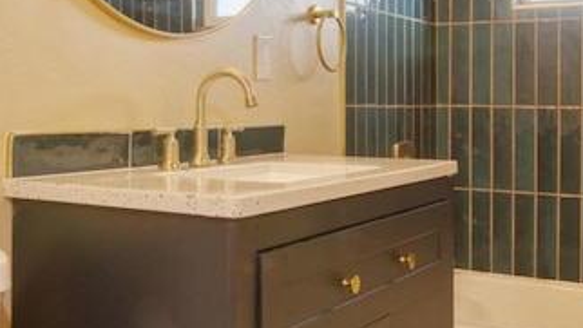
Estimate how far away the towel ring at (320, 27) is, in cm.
235.7
